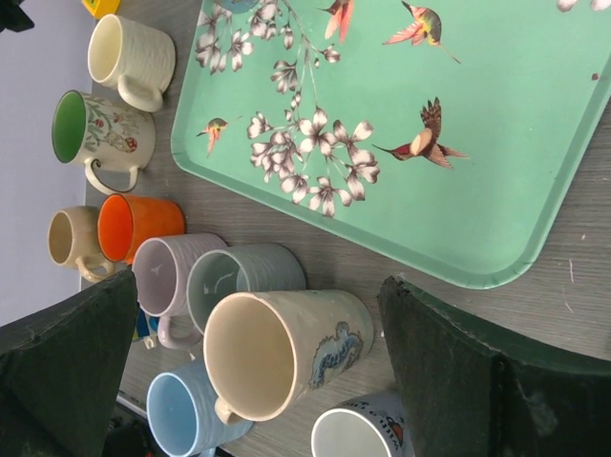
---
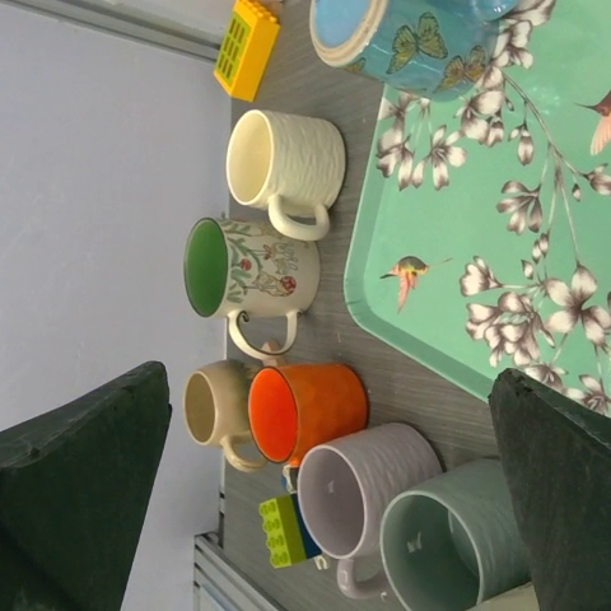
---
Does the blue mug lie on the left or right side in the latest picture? right
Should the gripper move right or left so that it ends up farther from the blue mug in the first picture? right
